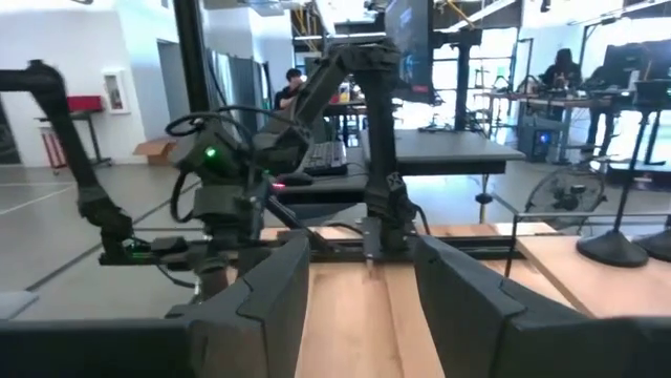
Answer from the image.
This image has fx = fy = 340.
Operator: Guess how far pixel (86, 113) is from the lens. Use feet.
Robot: 16
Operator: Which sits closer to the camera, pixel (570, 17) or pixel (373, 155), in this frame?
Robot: pixel (373, 155)
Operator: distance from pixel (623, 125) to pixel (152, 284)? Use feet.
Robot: 16
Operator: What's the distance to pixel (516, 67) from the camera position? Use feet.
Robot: 16
